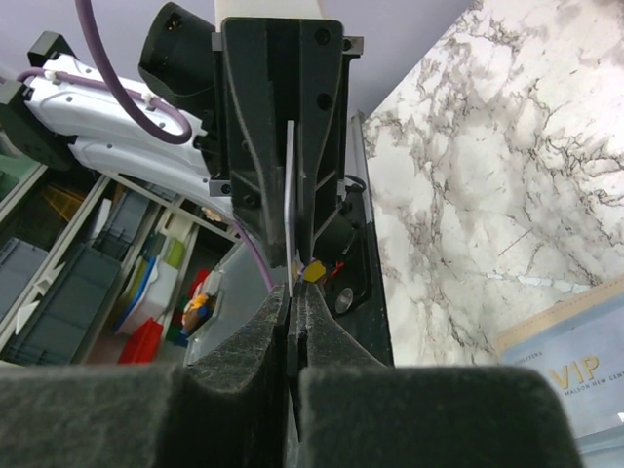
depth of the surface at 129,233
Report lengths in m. 2.425
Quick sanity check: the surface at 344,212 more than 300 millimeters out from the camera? Yes
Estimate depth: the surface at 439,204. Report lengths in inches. 16.4
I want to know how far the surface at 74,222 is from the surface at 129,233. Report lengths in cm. 28.2
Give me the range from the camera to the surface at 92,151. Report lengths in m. 0.451
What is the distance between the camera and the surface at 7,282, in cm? 195.5
